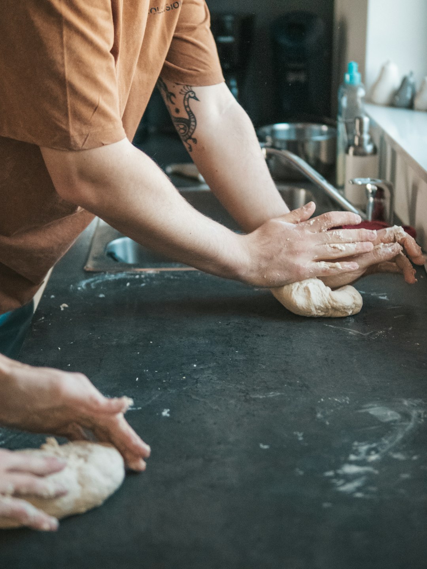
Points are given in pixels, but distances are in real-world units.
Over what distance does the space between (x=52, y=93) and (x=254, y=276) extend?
1.66 feet

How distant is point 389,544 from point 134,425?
14.6 inches

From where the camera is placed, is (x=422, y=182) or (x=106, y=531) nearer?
(x=106, y=531)

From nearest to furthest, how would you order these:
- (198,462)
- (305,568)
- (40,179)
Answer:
(305,568)
(198,462)
(40,179)

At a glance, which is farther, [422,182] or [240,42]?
[240,42]

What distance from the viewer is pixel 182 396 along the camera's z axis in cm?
88

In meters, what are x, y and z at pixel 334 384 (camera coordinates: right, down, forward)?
(0.18, 0.15, 0.90)

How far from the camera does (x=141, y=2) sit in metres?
1.02

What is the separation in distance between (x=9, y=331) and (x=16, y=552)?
2.61 ft

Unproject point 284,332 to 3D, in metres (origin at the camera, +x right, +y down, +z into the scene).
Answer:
(0.13, 0.09, 1.08)

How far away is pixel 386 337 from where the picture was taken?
3.43 feet

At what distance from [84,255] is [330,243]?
2.34ft

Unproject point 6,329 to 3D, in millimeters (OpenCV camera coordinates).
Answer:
(-473, 104, 1347)

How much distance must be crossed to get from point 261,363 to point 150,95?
653mm

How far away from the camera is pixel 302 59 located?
2191mm

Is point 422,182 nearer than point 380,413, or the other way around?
point 380,413

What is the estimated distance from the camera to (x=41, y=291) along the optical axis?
1901mm

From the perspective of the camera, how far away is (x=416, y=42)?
76.7 inches

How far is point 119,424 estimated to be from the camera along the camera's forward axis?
0.73 metres

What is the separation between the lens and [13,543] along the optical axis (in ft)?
2.08

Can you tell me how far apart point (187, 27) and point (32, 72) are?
55 centimetres

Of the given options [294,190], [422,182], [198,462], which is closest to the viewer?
[198,462]

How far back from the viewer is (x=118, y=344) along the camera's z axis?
1060 millimetres
